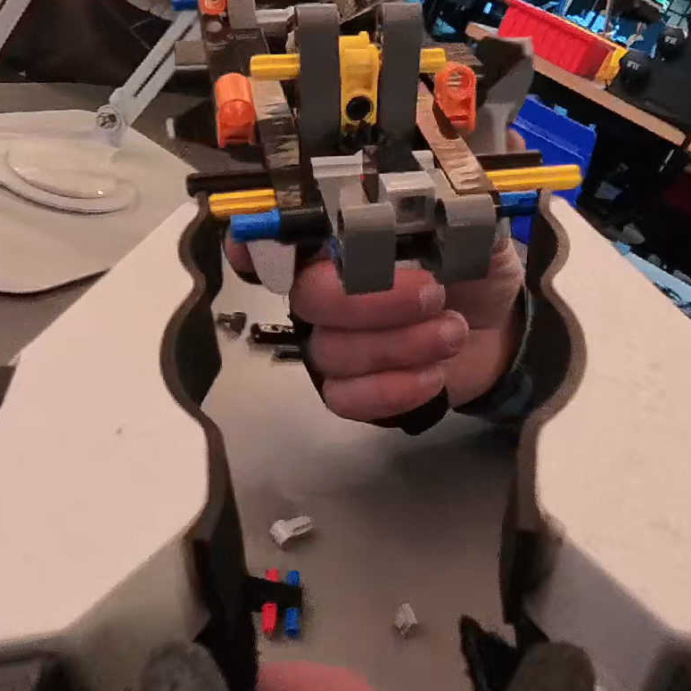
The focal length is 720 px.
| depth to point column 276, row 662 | 9.8 in |
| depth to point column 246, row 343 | 15.1 in |
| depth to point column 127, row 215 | 17.1 in |
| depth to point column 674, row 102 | 72.2 in |
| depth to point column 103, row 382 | 3.5 in |
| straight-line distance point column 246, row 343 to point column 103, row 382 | 11.6 in |
